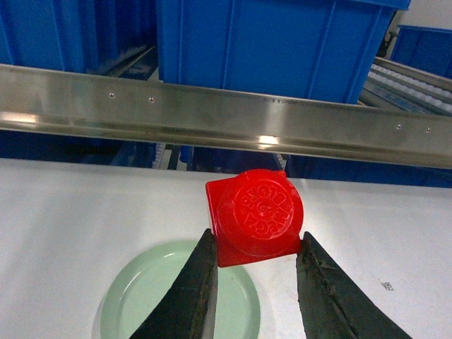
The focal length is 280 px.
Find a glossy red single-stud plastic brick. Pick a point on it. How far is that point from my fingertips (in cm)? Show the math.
Where the fingertips would meet: pixel (256, 238), depth ≈ 10.1 cm
Glossy red single-stud plastic brick: pixel (255, 206), depth ≈ 9.6 cm
Ahead = object depth - fingertip depth = 9.6 - 10.1 = -0.5 cm
Right of the fingertips ≈ -0.1 cm
Down from the fingertips ≈ -1.2 cm
Total distance = √(ahead² + right² + down²) = √((-0.5)² + (-0.1)² + (-1.2)²) = 1.3 cm
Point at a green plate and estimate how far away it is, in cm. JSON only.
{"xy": [143, 282], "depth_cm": 36.1}
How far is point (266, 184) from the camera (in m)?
0.10
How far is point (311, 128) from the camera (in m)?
0.47
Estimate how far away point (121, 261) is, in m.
0.38
